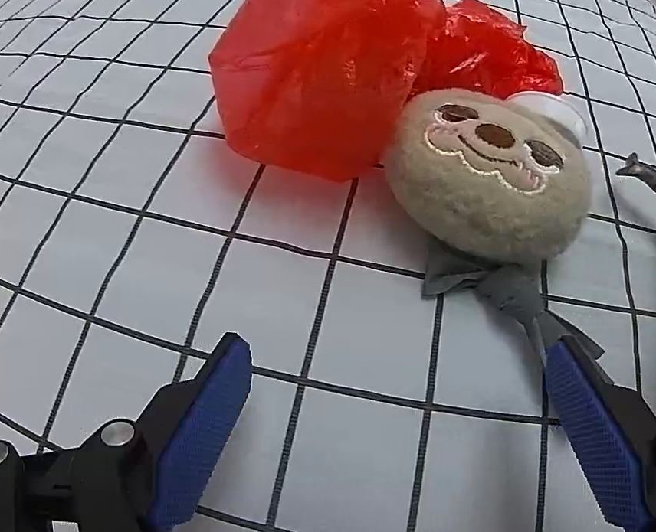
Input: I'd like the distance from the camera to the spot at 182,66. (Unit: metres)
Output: Roughly 0.228 metres
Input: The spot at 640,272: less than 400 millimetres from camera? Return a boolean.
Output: True
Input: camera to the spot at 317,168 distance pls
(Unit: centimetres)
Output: Roughly 16.9 centimetres
